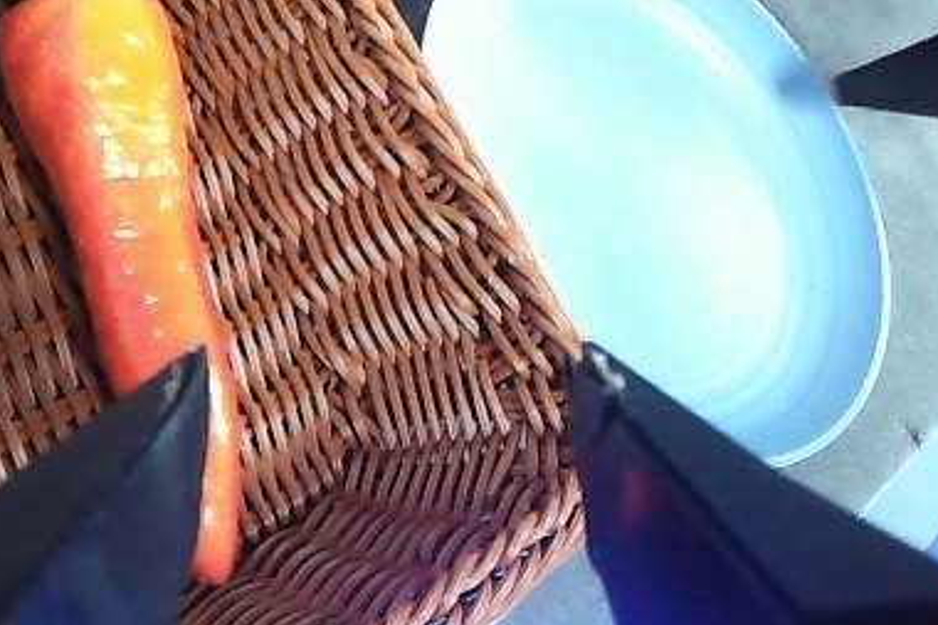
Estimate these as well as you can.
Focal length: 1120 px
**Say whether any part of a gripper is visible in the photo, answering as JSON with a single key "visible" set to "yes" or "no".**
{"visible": "yes"}

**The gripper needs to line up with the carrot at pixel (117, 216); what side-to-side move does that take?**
left 6.2 cm

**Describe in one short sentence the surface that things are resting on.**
Things are resting on a plain grey surface.

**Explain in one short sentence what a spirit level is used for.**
A spirit level is used to check whether a surface is perfectly horizontal or vertical.

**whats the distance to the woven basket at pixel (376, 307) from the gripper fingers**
approx. 16.0 cm

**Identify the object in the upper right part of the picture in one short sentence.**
It is a pale blue, shallow, rounded dish that looks like a bowl.

